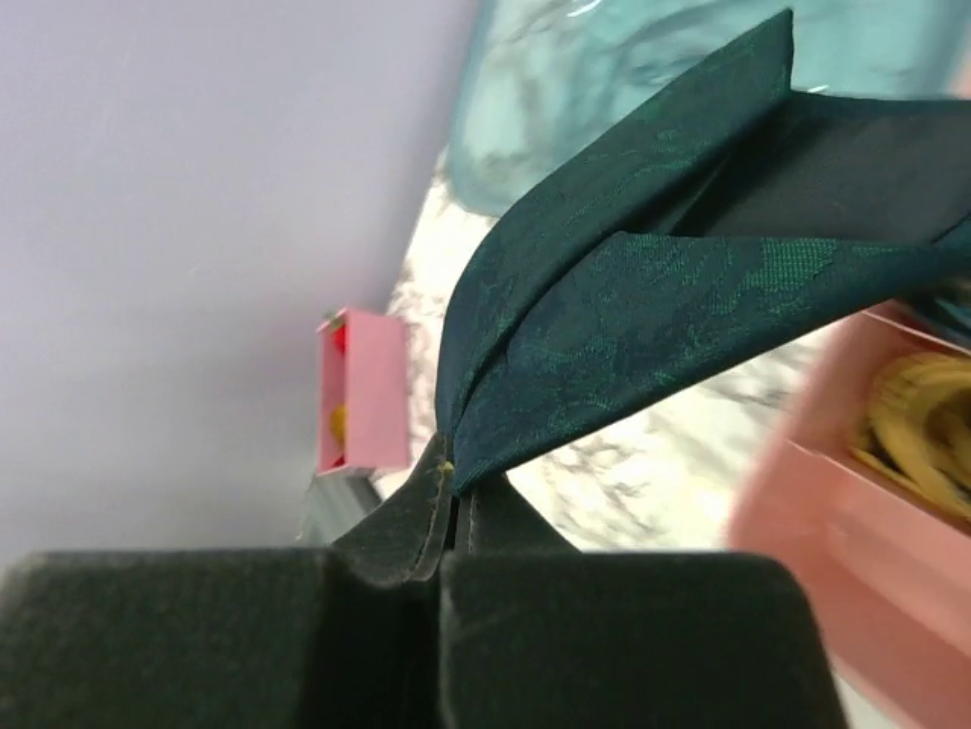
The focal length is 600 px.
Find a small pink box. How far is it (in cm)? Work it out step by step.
Position in the image: (361, 388)
Edge pixels: (363, 312), (363, 468)
Size in pixels = 468 - 312 = 156 px
Physical size ≈ 16.5 cm
Distance from the camera = focal length × physical size / size in pixels = 600 × 16.5 / 156 = 63.5 cm
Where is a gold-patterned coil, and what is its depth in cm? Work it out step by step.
Position in the image: (911, 433)
Edge pixels: (910, 354), (910, 492)
Size in pixels = 492 - 354 = 138 px
Physical size ≈ 5.5 cm
Distance from the camera = focal length × physical size / size in pixels = 600 × 5.5 / 138 = 23.9 cm
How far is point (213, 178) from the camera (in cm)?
59.1
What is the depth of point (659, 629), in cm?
3.1
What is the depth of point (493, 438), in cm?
10.7
